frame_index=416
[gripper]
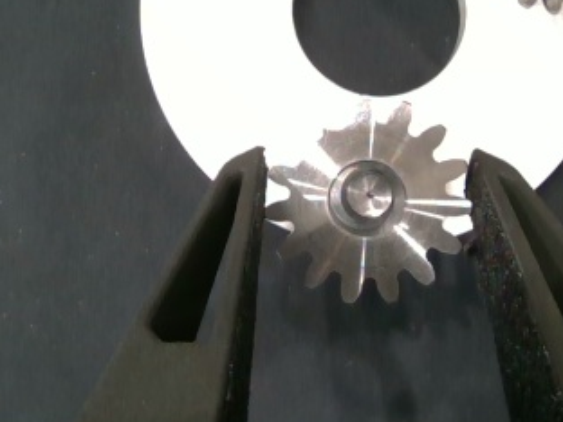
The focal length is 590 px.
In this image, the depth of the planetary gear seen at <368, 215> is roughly 11.9 cm.
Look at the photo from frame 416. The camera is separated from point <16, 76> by 17.3 cm.
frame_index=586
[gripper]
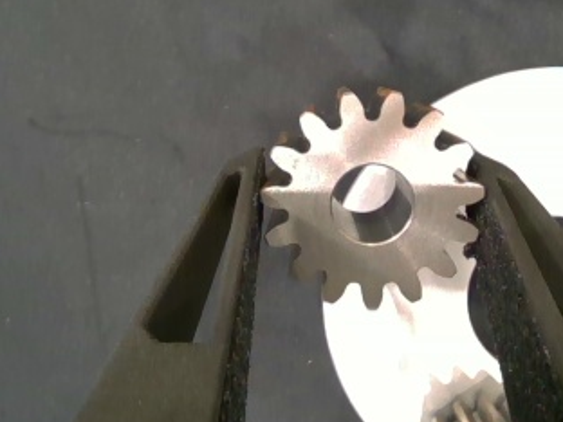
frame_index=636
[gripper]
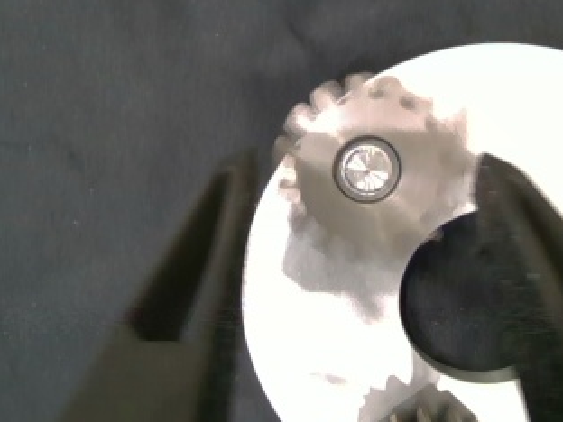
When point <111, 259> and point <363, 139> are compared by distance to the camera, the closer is point <363, 139>.
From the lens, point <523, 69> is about 14.8 cm away.
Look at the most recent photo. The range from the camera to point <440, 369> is 16.9 cm.
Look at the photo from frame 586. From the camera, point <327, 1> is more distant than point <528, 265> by 8.5 cm.
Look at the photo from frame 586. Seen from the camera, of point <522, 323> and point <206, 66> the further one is point <206, 66>.
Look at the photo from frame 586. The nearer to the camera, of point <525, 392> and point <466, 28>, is point <525, 392>.
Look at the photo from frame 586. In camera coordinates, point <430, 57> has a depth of 17.5 cm.
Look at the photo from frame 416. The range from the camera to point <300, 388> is 17.4 cm.
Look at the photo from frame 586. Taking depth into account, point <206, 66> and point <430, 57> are 6.9 cm apart.
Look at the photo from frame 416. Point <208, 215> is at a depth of 10.0 cm.
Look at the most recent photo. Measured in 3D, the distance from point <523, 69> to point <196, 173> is 9.3 cm.
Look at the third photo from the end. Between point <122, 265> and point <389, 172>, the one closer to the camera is point <389, 172>.
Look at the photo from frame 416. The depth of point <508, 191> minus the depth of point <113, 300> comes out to -6.8 cm.
